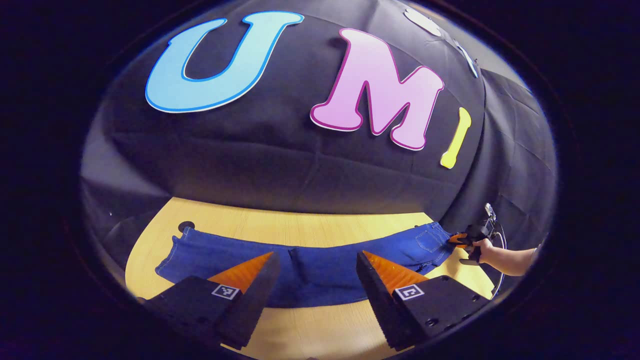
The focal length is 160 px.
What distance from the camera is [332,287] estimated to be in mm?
288

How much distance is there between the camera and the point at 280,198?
0.46 metres

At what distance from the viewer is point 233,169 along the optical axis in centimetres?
35.6

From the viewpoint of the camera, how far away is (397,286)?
0.07 m

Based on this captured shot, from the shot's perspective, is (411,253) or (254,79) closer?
(254,79)

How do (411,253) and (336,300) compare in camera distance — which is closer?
(336,300)

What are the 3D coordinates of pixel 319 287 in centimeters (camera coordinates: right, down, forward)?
(0.0, 26.5, 28.4)

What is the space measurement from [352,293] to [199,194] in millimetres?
523

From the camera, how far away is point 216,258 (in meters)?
0.27

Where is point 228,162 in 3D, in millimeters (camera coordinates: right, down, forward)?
(-216, -55, 337)

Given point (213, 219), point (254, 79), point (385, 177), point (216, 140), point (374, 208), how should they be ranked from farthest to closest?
point (374, 208) > point (385, 177) > point (213, 219) > point (216, 140) > point (254, 79)

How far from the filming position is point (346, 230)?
513 millimetres

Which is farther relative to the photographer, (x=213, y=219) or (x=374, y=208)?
(x=374, y=208)

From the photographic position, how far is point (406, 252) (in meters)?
0.43

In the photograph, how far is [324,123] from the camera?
0.33 m

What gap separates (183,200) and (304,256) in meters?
0.46

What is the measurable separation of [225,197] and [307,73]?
431mm

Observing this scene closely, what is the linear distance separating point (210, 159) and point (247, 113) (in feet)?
0.53

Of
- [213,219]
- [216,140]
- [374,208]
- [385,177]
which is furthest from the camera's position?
[374,208]

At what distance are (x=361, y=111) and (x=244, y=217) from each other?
46.6 centimetres

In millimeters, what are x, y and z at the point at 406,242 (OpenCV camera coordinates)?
(307, 241, 468)

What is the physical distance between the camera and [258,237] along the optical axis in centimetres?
39.2

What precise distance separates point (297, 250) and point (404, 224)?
483 mm
